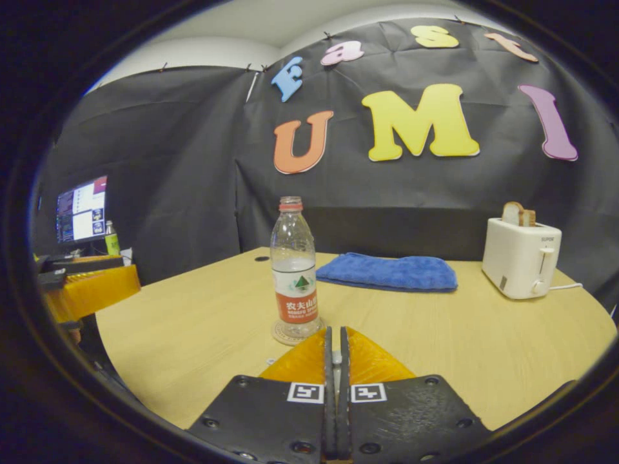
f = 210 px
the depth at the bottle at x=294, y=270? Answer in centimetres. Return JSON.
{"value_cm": 22.9}
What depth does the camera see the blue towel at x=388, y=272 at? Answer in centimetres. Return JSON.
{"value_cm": 44.4}
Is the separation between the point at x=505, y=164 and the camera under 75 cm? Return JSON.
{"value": true}
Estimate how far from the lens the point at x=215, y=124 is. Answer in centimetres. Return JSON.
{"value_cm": 84.1}
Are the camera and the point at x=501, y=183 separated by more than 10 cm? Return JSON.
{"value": true}
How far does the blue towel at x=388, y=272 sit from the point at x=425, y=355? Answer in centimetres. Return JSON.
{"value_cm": 27.4}
